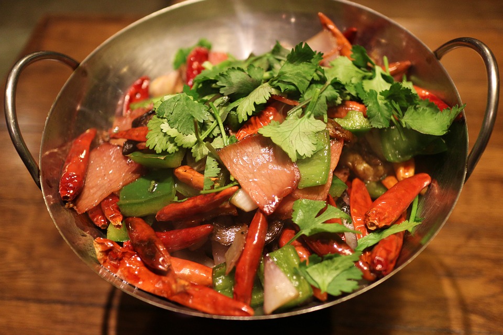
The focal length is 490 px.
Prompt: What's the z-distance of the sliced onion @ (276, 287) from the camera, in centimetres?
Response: 24.9

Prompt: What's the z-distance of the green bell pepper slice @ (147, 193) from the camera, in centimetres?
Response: 28.8

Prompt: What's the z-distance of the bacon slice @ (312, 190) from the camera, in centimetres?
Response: 27.6

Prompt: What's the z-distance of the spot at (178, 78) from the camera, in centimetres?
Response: 38.6

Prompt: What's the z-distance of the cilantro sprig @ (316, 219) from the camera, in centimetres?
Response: 25.8

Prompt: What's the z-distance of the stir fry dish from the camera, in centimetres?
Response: 27.1

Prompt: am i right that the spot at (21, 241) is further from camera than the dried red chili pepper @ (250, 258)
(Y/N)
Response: Y.

